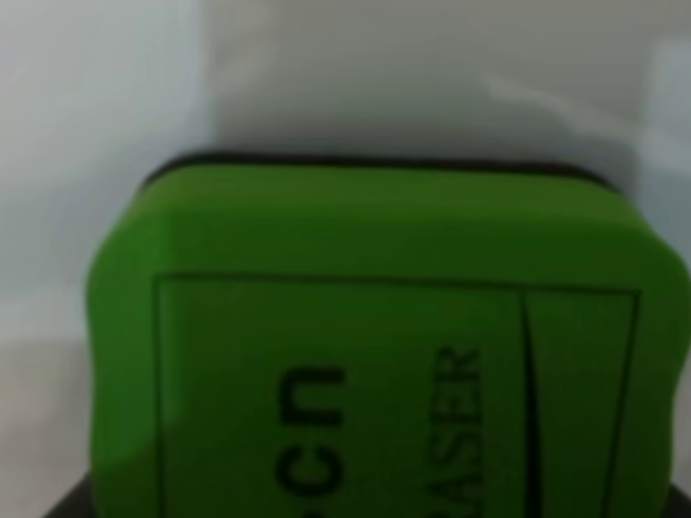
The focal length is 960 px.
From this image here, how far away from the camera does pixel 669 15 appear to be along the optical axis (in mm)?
108

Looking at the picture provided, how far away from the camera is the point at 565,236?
0.09 m

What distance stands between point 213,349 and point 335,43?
39mm

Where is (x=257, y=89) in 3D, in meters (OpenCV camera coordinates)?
(-0.010, -0.019, 0.110)

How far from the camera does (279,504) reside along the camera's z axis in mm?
95

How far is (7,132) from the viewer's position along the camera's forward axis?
0.11 metres

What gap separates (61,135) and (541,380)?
0.198 feet

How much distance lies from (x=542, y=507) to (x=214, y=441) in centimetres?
3.3

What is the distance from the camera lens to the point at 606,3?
10.7cm

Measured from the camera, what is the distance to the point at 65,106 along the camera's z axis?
110mm

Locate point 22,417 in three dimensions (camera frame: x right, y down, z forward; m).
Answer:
(-0.042, 0.021, 0.127)

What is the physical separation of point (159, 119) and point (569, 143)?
0.05 meters

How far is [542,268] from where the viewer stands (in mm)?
89

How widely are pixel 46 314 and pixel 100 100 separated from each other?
2.9cm

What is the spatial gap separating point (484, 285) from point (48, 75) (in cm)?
5.5

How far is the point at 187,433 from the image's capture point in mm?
93

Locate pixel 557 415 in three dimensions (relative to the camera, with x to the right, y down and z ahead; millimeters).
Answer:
(20, 15, 93)

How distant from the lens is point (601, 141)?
11.4 cm
